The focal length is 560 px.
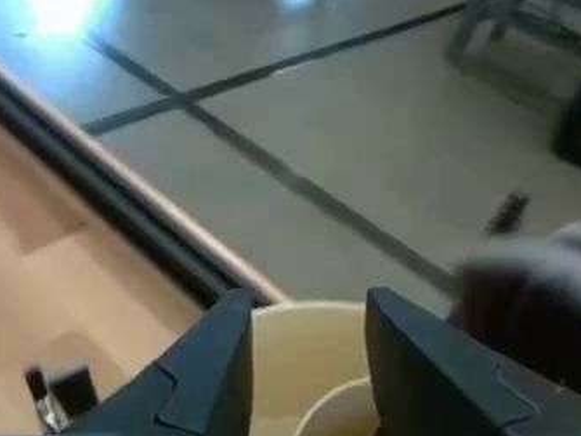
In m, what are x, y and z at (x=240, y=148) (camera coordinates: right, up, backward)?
(-0.172, 0.235, -1.909)

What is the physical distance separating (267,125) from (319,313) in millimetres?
1897

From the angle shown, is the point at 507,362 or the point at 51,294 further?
the point at 51,294

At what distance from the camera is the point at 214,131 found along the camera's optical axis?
1.956 m

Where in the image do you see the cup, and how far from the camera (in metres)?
(302,435), 0.129 metres

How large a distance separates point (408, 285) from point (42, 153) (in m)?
1.355

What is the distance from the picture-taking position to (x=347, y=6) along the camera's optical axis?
311.9 centimetres

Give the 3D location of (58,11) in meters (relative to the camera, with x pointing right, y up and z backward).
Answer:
(-1.002, 0.889, -2.379)

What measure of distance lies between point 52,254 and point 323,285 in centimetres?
125.5

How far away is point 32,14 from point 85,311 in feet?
7.963

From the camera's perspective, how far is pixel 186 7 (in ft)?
8.761

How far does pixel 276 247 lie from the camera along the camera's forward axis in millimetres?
1592

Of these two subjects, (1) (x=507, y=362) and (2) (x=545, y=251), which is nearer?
(1) (x=507, y=362)

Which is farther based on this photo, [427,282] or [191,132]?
[191,132]

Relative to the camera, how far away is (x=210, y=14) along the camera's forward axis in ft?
8.780

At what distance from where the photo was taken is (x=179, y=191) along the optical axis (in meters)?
1.679

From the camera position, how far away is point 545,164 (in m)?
2.270

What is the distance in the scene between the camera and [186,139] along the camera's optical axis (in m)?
1.876
